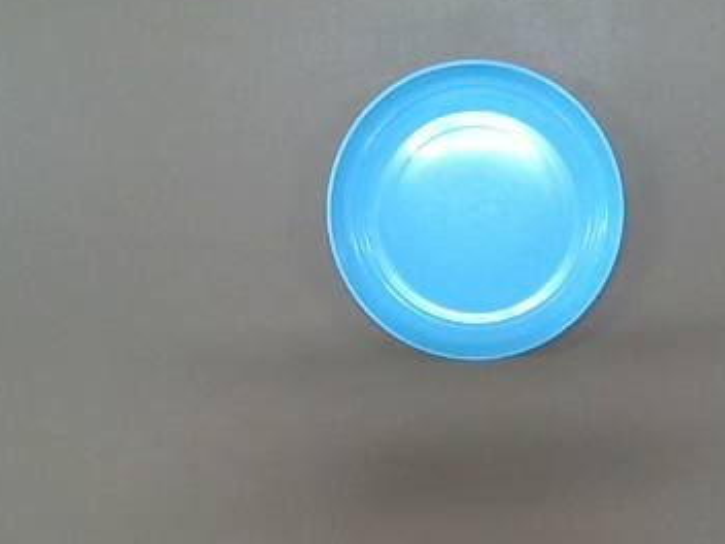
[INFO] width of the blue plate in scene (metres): 0.196
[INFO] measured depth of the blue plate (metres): 0.544
